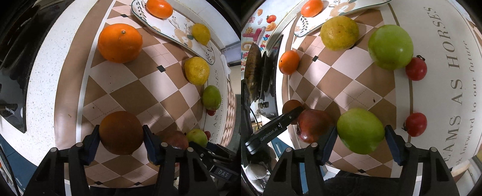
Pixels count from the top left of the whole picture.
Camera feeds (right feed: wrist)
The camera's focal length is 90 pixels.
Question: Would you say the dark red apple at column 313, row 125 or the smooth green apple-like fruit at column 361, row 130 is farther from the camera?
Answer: dark red apple

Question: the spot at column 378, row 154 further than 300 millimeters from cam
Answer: No

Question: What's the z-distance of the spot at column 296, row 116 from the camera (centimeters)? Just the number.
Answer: 14.2

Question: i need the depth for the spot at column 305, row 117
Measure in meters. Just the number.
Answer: 0.116

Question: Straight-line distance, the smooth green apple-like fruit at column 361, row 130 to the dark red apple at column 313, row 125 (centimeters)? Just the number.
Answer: 7.0

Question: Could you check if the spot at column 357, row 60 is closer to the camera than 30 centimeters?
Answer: Yes

